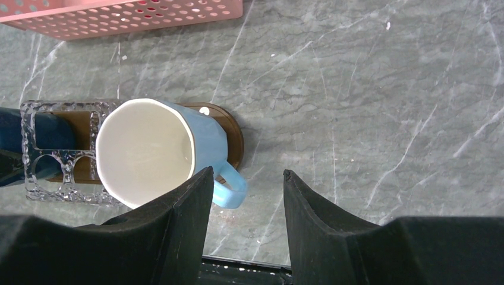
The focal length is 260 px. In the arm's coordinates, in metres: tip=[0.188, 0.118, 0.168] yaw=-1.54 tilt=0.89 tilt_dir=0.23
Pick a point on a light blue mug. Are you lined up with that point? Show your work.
Light blue mug: at (160, 141)
Where the gripper would land if lowered vertically: (284, 156)
Offset right in the image ≈ -0.109 m
Offset up in the image ≈ 0.018 m
Image right, in the arm's axes = (cos(yaw), sin(yaw)) = (cos(-1.54), sin(-1.54)) = (0.031, -1.000)
Image up, in the arm's axes = (-sin(yaw), cos(yaw)) = (1.000, 0.031)
Move = offset right * image right + offset up * image up = -0.109 * (0.031, -1.000) + 0.018 * (1.000, 0.031) = (0.015, 0.110) m
Goal = tip + move = (0.188, 0.118) + (0.015, 0.110) = (0.203, 0.228) m
Length of the move = sqrt(0.015^2 + 0.110^2) = 0.111 m
Lined up (within 0.02 m)? 0.111 >= 0.02, so no
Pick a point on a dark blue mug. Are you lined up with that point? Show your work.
Dark blue mug: at (53, 130)
Where the gripper would land if lowered vertically: (284, 156)
Offset right in the image ≈ -0.249 m
Offset up in the image ≈ 0.030 m
Image right, in the arm's axes = (cos(yaw), sin(yaw)) = (cos(-1.54), sin(-1.54)) = (0.031, -1.000)
Image up, in the arm's axes = (-sin(yaw), cos(yaw)) = (1.000, 0.031)
Move = offset right * image right + offset up * image up = -0.249 * (0.031, -1.000) + 0.030 * (1.000, 0.031) = (0.022, 0.250) m
Goal = tip + move = (0.188, 0.118) + (0.022, 0.250) = (0.210, 0.368) m
Length of the move = sqrt(0.022^2 + 0.250^2) = 0.251 m
Lined up (within 0.02 m)? 0.251 >= 0.02, so no
